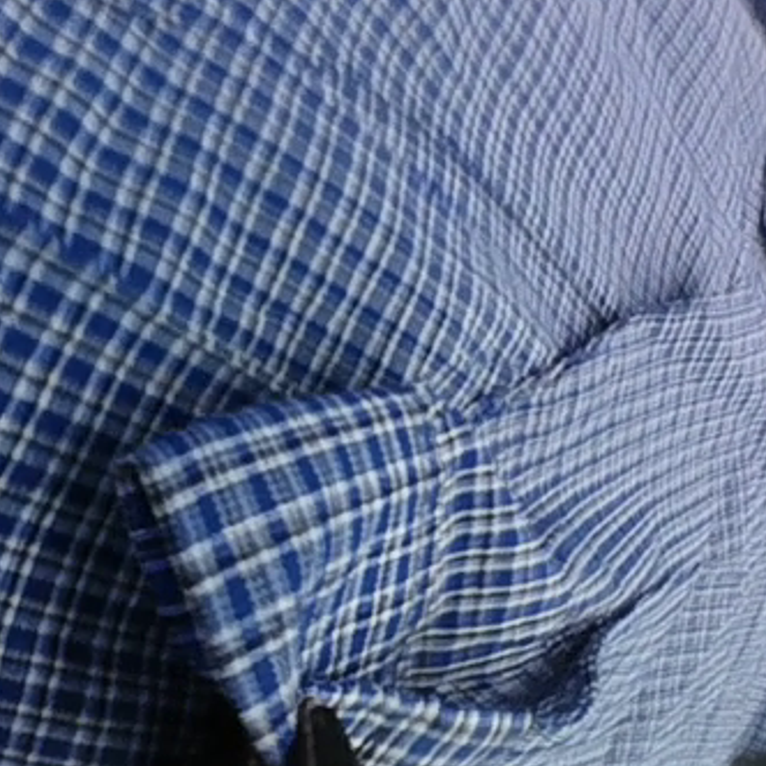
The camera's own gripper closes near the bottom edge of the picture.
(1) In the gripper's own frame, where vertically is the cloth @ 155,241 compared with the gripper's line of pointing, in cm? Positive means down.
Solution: -5.3
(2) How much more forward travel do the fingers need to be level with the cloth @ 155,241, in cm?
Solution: 4.5
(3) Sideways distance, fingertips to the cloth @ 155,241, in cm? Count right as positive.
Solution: -1.8
